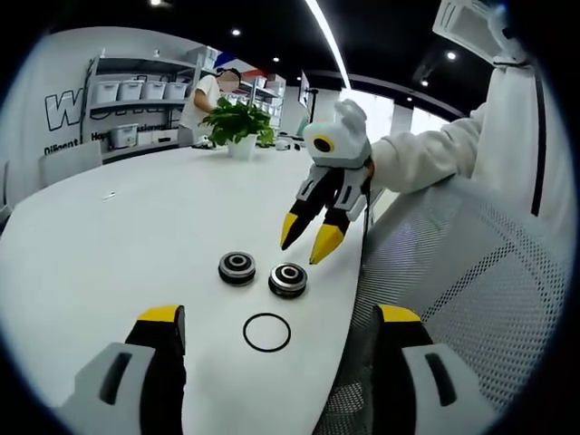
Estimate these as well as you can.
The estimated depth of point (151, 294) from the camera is 0.16 m.
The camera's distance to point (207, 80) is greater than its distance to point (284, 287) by 1.06 m.
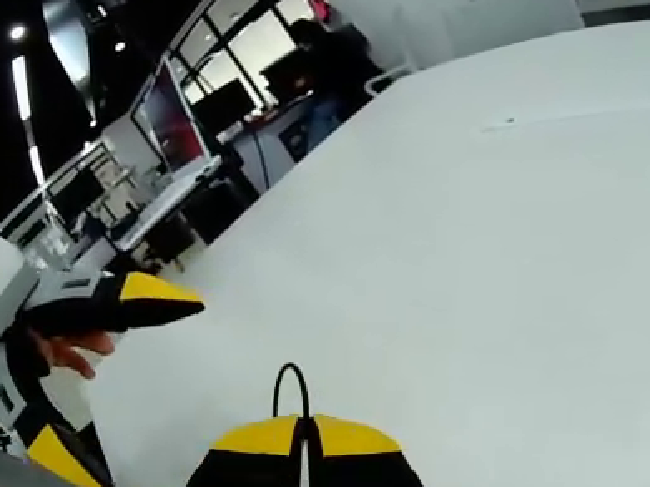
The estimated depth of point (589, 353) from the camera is 0.14 m.
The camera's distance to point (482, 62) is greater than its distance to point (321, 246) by 0.34 m.
